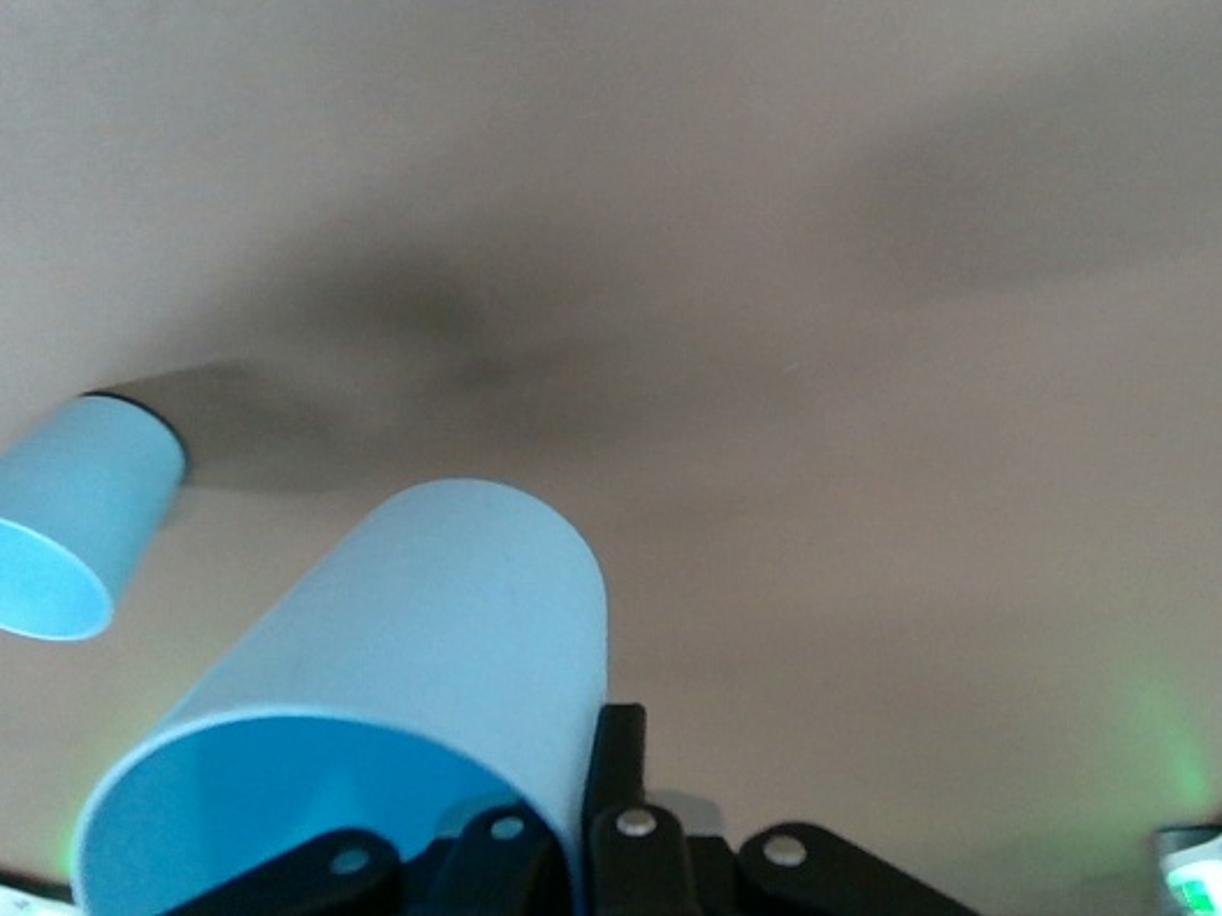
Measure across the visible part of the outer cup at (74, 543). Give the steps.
Actual span ≈ 7.0 cm
Edges: (7, 453), (117, 600)
Span in the image = sqrt((117 - 7)^2 + (600 - 453)^2) = 184 px
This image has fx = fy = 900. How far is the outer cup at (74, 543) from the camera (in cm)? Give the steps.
Distance from the camera = focal length * actual span / span in the image = 900 * 7.0 / 184 = 34.2 cm
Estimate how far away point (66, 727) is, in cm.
59.0
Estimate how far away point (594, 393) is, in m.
0.36
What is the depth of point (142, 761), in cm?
13.3
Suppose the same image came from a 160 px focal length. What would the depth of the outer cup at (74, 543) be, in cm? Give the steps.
Distance from the camera = focal length * actual span / span in the image = 160 * 7.0 / 184 = 6.1 cm
